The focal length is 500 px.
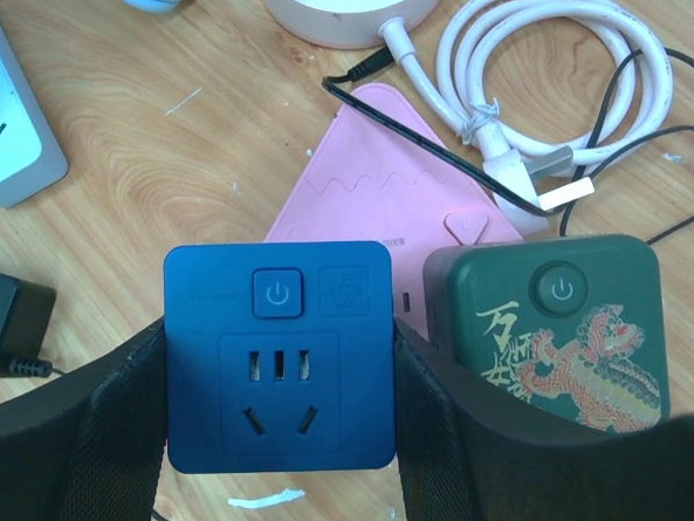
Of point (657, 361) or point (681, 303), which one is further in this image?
point (681, 303)

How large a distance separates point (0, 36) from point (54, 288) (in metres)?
0.13

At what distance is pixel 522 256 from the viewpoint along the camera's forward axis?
14.8cm

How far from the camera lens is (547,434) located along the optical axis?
0.07 metres

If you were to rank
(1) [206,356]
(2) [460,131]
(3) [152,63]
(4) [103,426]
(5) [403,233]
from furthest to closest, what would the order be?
(3) [152,63]
(2) [460,131]
(5) [403,233]
(1) [206,356]
(4) [103,426]

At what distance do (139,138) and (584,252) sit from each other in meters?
0.21

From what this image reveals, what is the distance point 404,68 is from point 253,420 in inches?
7.22

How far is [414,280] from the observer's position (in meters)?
0.20

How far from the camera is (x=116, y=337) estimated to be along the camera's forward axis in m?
0.23

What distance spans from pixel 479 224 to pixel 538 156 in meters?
0.05

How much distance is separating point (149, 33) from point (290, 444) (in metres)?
0.23

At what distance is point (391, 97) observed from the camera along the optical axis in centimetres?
24.0

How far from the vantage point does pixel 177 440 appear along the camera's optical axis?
122 millimetres

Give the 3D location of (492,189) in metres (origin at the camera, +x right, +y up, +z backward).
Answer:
(0.057, 0.028, -0.206)

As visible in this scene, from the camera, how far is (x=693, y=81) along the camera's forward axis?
0.25 meters

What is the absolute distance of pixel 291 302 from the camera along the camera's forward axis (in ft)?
0.41

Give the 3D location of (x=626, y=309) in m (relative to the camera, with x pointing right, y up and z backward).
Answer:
(0.076, -0.014, -0.144)

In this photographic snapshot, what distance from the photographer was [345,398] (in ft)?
0.42

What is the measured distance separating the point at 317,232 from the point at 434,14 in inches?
5.43

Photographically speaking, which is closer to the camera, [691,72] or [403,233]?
[403,233]

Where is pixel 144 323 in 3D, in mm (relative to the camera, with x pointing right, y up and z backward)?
(-96, -30, -232)

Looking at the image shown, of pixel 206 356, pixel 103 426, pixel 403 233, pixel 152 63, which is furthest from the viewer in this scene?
pixel 152 63

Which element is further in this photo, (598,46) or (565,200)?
(598,46)
